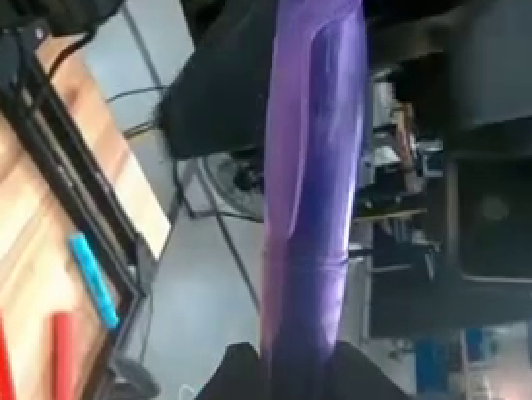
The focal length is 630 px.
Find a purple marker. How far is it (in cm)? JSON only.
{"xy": [317, 86], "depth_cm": 8.1}
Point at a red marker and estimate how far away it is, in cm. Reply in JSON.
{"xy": [63, 319], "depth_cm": 67.0}
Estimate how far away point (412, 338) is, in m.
5.580
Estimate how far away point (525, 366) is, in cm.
496.1
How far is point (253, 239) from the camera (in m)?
3.956
